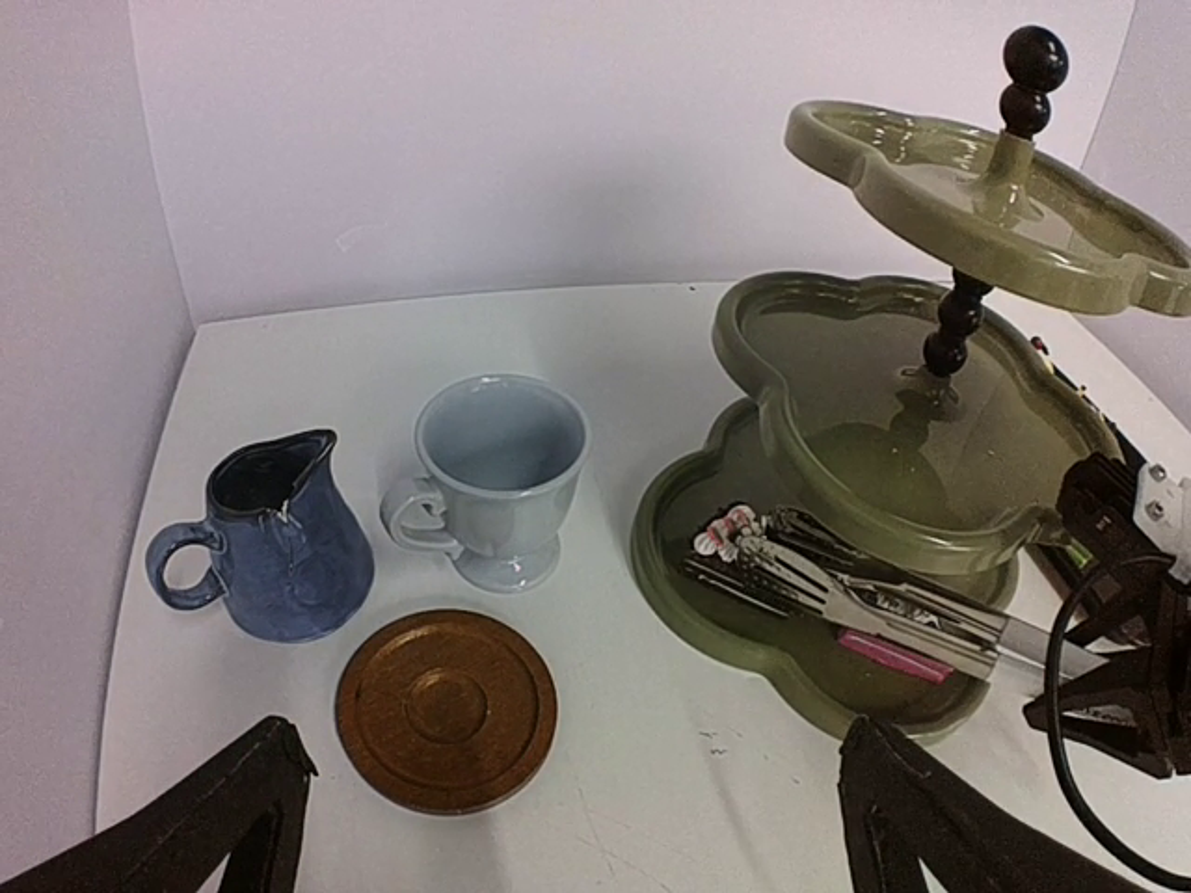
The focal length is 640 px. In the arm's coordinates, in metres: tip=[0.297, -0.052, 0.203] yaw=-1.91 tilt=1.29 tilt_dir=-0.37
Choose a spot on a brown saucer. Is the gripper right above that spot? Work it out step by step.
Brown saucer: at (443, 702)
Going straight down, the gripper lands: below the picture
Error right in the picture ≈ -0.047 m
Error up in the picture ≈ 0.095 m
Picture right, in the arm's axes = (cos(yaw), sin(yaw)) = (cos(-1.91), sin(-1.91)) = (-0.333, -0.943)
Picture up, in the arm's axes = (-sin(yaw), cos(yaw)) = (0.943, -0.333)
Move = error right · picture right + error up · picture up = -0.047 · (-0.333, -0.943) + 0.095 · (0.943, -0.333) = (0.105, 0.013) m
Goal = tip + move = (0.297, -0.052) + (0.105, 0.013) = (0.402, -0.039) m
Length of the move = √(0.105² + 0.013²) = 0.106 m
Lined up (within 0.02 m)? 0.106 ≥ 0.02, so no
